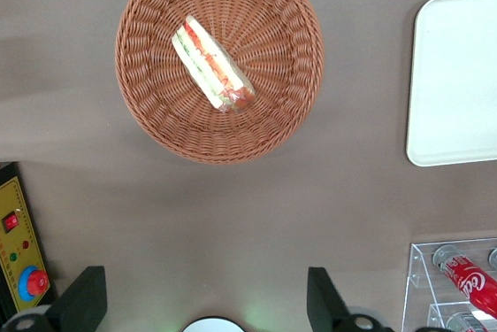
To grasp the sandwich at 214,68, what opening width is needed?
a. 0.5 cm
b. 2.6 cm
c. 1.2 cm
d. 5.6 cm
d

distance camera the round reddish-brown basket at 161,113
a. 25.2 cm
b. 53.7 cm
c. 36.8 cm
b

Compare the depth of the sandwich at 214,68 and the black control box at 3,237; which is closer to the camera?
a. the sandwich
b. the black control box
a

